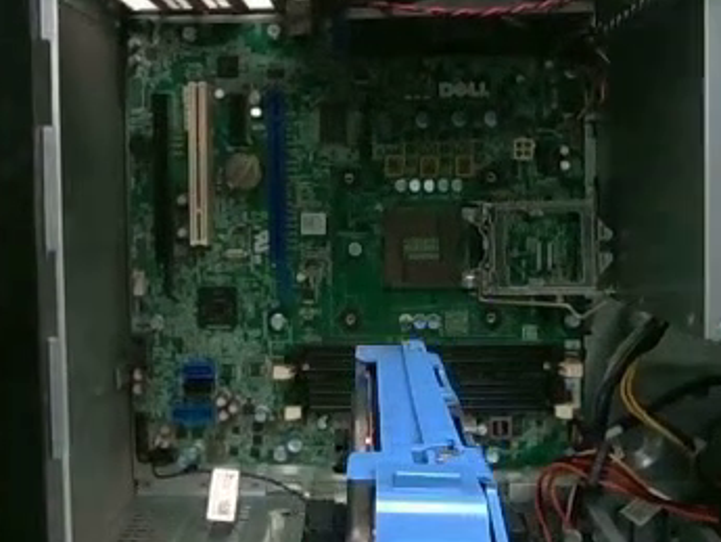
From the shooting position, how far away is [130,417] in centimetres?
45.5

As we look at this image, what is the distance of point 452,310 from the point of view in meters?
0.44

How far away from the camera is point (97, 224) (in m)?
0.40

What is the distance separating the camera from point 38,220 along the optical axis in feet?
0.95

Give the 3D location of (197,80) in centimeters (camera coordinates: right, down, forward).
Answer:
(-8.7, -10.2, 43.4)

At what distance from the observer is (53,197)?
29.2 centimetres

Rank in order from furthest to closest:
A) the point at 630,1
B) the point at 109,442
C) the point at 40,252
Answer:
the point at 109,442
the point at 630,1
the point at 40,252

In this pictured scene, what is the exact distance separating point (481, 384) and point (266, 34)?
0.712ft

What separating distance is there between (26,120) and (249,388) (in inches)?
8.20

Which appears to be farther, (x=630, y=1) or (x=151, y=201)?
(x=151, y=201)

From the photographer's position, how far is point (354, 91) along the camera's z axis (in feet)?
1.42

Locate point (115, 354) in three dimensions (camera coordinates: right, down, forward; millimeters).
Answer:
(-128, 43, 431)

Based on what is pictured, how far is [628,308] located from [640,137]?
120 millimetres

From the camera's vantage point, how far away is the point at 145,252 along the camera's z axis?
0.44 meters

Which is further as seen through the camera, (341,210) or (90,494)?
(341,210)

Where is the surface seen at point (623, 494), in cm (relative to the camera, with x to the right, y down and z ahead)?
(13.2, 11.2, 42.4)

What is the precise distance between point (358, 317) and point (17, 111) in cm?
21.5

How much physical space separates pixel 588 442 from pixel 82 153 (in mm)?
291

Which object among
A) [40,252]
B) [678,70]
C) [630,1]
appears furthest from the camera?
[630,1]

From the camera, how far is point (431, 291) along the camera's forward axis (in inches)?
17.43

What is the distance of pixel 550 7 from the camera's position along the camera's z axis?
0.947 feet

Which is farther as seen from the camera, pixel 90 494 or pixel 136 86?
pixel 136 86

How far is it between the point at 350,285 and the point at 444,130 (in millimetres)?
96
